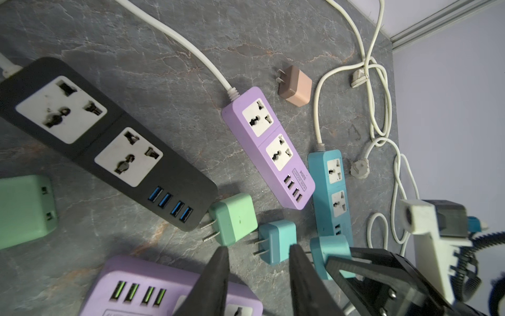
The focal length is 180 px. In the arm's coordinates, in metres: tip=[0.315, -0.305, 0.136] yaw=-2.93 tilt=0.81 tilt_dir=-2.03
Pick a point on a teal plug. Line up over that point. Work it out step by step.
Teal plug: pixel (277, 233)
Going straight down, the gripper lands at: (201, 224)
Error right in the picture ≈ 0.095 m
Error up in the picture ≈ -0.020 m
Picture right, in the arm's axes = (cos(yaw), sin(yaw)) = (cos(-2.93), sin(-2.93)) = (-0.978, -0.210)
Picture up, in the arm's axes = (-sin(yaw), cos(yaw)) = (0.210, -0.978)
Move = error right * picture right + error up * picture up = 0.095 * (-0.978, -0.210) + (-0.020) * (0.210, -0.978) = (-0.097, 0.000) m
Target = tip + move = (0.315, -0.305) + (-0.097, 0.000) = (0.218, -0.305) m
Distance to move = sqrt((-0.097)^2 + 0.000^2) = 0.097 m
Lined up already (within 0.02 m)? 0.097 >= 0.02, so no
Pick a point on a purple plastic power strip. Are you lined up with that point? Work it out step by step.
Purple plastic power strip: pixel (255, 125)
Going straight down, the gripper lands at: (201, 224)
Error right in the picture ≈ 0.058 m
Error up in the picture ≈ 0.099 m
Picture right, in the arm's axes = (cos(yaw), sin(yaw)) = (cos(-2.93), sin(-2.93)) = (-0.978, -0.210)
Picture up, in the arm's axes = (-sin(yaw), cos(yaw)) = (0.210, -0.978)
Move = error right * picture right + error up * picture up = 0.058 * (-0.978, -0.210) + 0.099 * (0.210, -0.978) = (-0.036, -0.109) m
Target = tip + move = (0.315, -0.305) + (-0.036, -0.109) = (0.279, -0.414) m
Distance to move = sqrt((-0.036)^2 + (-0.109)^2) = 0.115 m
Lined up (within 0.02 m)? 0.115 >= 0.02, so no
